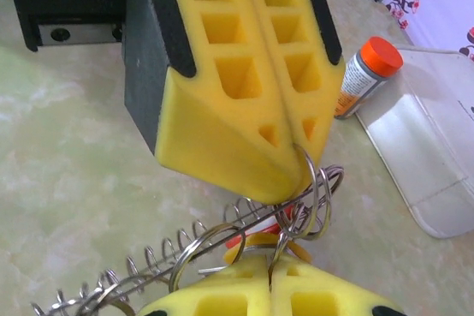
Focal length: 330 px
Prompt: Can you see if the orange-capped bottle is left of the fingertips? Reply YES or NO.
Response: NO

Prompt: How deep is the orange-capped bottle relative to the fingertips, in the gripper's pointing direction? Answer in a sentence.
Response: The gripper's remaining advance to be level with the orange-capped bottle is 32.3 centimeters.

